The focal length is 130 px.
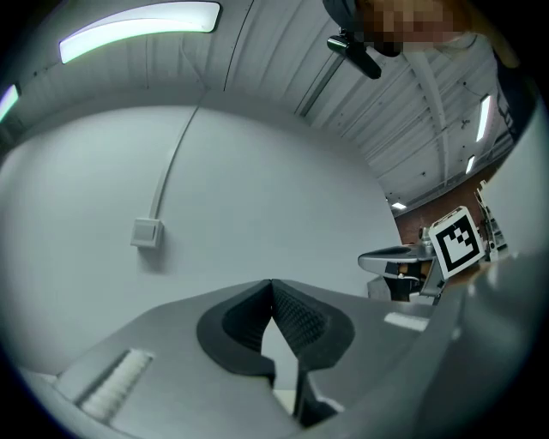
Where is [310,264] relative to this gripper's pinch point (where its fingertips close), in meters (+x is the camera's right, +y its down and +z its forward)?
(0.149, 0.141, 0.420)

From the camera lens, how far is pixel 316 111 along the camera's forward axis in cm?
101.1

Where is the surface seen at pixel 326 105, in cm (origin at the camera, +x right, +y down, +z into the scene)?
(46.2, -102.4, 88.1)

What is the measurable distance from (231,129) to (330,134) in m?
1.18

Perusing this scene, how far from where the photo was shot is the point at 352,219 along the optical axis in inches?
30.64

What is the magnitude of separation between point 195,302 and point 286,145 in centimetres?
91.0

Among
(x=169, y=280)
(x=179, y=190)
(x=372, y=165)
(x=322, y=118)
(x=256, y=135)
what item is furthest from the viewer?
(x=372, y=165)

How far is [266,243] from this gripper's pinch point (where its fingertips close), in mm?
380

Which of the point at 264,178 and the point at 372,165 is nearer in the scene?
the point at 264,178

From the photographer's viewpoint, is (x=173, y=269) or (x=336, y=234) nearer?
(x=173, y=269)

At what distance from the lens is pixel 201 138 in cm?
54.0

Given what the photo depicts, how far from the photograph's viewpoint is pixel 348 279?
0.59m

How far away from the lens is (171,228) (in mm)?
367

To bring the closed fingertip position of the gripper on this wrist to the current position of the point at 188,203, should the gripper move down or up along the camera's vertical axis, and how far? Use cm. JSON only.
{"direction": "up", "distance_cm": 11.2}

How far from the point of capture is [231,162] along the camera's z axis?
0.56m

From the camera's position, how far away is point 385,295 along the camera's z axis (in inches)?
20.40

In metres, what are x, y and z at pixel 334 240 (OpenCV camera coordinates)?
(0.318, 0.110, 0.641)

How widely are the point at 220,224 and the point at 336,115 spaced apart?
165.5 centimetres

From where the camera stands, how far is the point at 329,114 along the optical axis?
0.96 metres

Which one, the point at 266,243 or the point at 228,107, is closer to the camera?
the point at 266,243

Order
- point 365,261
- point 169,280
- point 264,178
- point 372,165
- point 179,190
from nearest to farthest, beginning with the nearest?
point 365,261 → point 169,280 → point 179,190 → point 264,178 → point 372,165

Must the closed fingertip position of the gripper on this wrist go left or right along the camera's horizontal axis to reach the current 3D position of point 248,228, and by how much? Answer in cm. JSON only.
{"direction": "left", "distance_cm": 10.7}

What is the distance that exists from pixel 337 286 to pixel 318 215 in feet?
1.21

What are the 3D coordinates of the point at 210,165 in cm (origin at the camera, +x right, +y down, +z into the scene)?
(-28.0, -23.6, 50.9)

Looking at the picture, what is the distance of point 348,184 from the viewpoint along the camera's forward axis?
3.082 feet

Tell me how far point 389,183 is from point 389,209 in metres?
2.05

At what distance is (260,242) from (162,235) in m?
0.34
